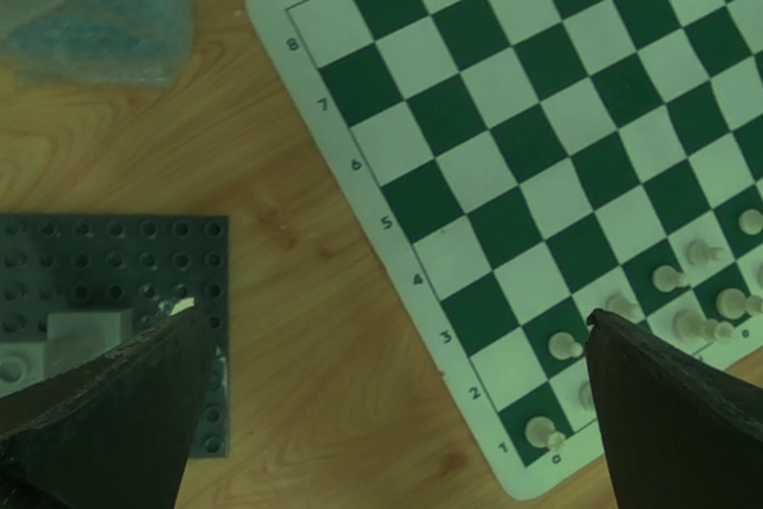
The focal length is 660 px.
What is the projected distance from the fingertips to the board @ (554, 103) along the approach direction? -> 0.234 metres
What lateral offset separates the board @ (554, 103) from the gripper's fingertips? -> 0.091 metres right
